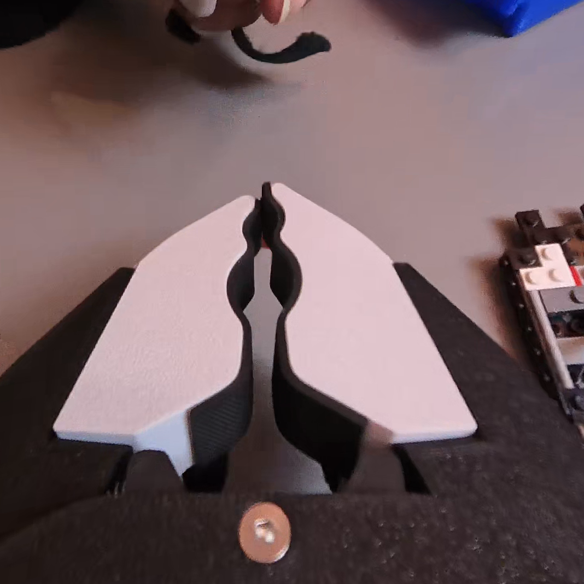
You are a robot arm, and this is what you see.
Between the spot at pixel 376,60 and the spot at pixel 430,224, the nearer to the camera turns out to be the spot at pixel 430,224.
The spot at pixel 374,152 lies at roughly 0.197 m from the camera.
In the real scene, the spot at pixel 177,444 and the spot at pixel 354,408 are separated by 0.027 m, point to point.
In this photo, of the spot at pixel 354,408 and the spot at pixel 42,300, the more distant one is the spot at pixel 42,300.
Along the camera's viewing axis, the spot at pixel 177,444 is 0.070 m out.
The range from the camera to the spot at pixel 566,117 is 0.194 m.
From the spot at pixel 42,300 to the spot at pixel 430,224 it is 0.168 m.
